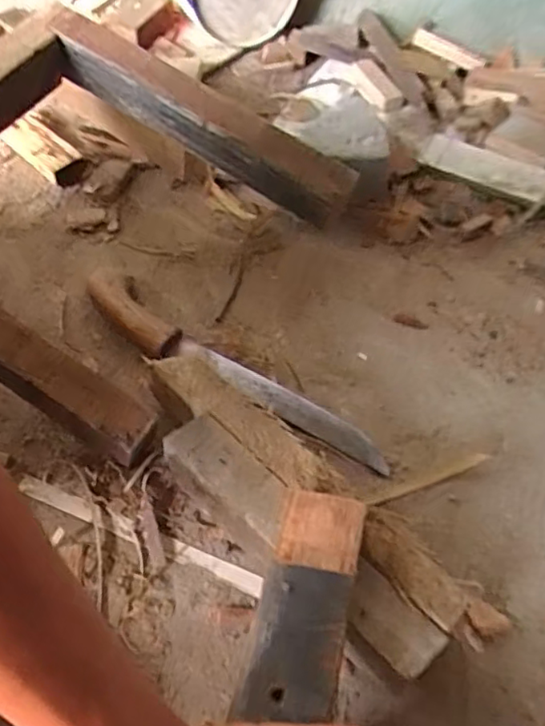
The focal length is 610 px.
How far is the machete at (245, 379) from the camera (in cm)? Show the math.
Edges: (87, 280), (390, 476)
Actual span ~ 34.9 cm
Apparent span = sqrt((390 - 87)**2 + (476 - 280)**2) = 361 px
Distance = focal length * actual span / apparent span = 610 * 34.9 / 361 = 59.0 cm
